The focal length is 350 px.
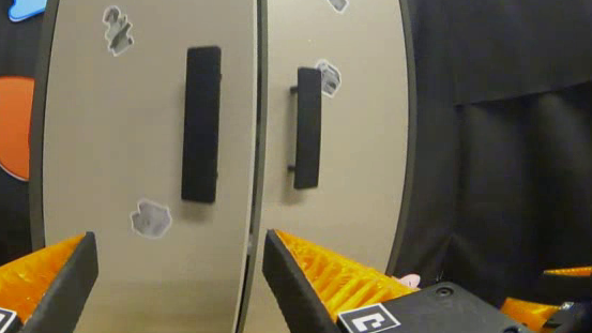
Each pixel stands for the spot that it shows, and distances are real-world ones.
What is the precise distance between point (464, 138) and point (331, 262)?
1.282 meters

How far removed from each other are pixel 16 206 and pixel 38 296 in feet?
2.722

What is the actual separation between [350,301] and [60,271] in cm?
10.2

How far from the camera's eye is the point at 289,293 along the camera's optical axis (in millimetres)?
128

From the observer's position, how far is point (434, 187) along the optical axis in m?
1.239

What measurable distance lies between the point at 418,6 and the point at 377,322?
4.518ft

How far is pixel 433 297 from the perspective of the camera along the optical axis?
0.320 feet

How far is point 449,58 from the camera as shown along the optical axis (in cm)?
120.2

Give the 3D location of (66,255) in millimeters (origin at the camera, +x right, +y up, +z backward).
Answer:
(-88, -48, -115)

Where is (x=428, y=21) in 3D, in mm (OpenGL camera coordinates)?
(559, 580, -1168)

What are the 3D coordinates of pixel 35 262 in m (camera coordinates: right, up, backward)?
(-0.093, -0.050, -0.101)

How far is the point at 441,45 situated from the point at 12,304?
1.410 meters

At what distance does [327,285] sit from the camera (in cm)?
11.9

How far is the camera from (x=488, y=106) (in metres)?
1.148

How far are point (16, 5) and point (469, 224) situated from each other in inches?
69.00

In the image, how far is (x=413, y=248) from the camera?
1266mm

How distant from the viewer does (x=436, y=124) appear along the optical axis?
1200 mm

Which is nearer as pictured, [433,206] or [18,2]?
[18,2]

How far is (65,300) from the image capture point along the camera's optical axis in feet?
0.312

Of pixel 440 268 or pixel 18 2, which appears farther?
pixel 440 268
